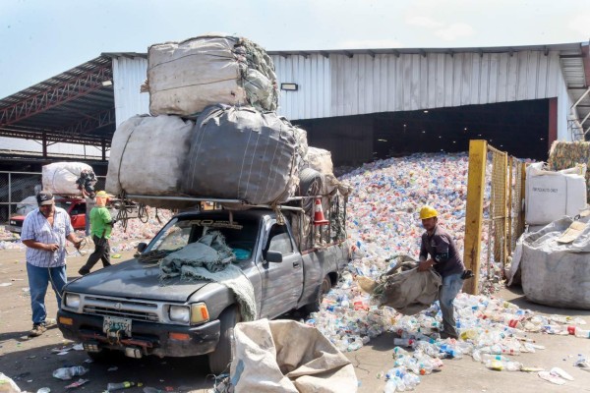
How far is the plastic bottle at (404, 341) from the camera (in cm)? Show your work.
Endpoints: (393, 342), (414, 342)
Physical size ≈ 24.6 cm
Apparent size = 414 - 393 = 21 px
Focal length ≈ 480 px
Distance from the camera = focal length × physical size / apparent size = 480 × 24.6 / 21 = 562.3 cm
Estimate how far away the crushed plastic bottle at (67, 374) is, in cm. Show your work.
Endpoints: (52, 375), (87, 371)
Physical size ≈ 35.6 cm
Apparent size = √((87 - 52)² + (375 - 371)²) = 35 px
Distance from the camera = focal length × physical size / apparent size = 480 × 35.6 / 35 = 488.2 cm
